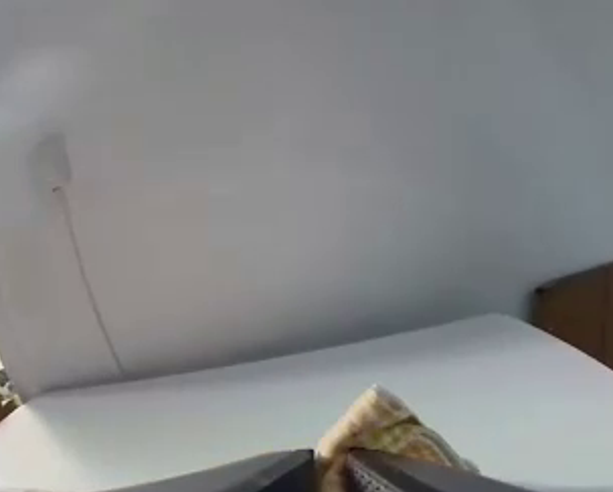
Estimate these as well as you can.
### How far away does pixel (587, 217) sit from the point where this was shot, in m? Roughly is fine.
0.68 metres.

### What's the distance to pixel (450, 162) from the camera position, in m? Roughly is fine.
0.64 metres.

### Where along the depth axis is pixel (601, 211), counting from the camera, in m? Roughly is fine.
0.68 metres.

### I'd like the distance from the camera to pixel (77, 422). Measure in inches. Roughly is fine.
19 inches.

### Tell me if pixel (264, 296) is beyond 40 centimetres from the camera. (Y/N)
Y.

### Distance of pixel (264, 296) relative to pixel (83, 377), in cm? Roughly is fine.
53 centimetres.

